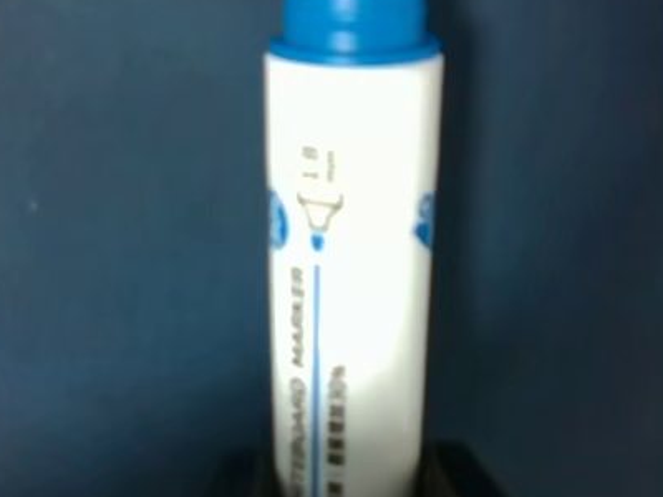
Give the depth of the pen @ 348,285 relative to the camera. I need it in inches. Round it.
Approximately 4 in
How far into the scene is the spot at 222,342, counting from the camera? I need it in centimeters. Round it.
Approximately 13 cm
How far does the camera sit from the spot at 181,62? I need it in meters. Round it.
Approximately 0.11 m
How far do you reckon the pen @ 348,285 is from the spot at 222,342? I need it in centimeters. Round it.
Approximately 4 cm
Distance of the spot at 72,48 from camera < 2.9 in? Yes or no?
No
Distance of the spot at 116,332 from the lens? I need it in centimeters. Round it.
Approximately 12 cm
